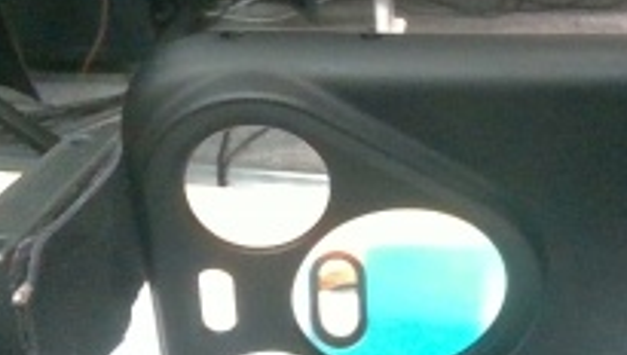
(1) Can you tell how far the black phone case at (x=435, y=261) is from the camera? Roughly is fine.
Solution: Relative to the camera, the black phone case at (x=435, y=261) sits at a depth of 9cm.
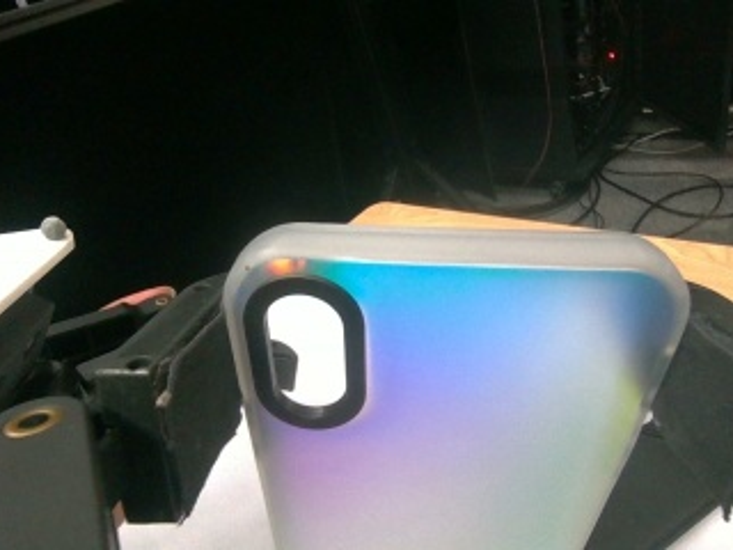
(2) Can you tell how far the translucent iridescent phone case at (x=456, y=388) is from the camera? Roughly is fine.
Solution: Relative to the camera, the translucent iridescent phone case at (x=456, y=388) sits at a depth of 7cm.
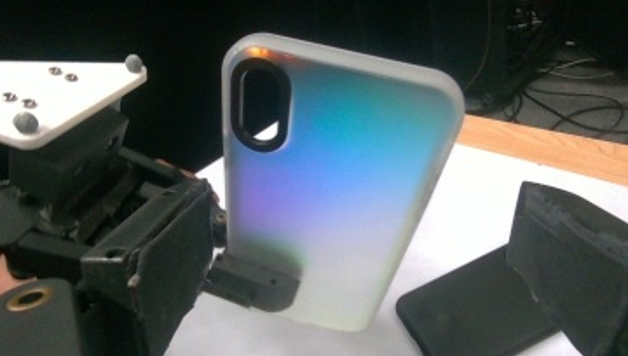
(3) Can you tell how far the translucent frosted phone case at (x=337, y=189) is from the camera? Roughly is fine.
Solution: Relative to the camera, the translucent frosted phone case at (x=337, y=189) sits at a depth of 15cm.
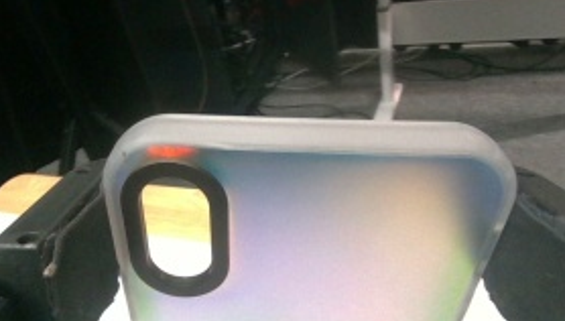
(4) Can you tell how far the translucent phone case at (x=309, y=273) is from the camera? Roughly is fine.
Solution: Relative to the camera, the translucent phone case at (x=309, y=273) sits at a depth of 8cm.
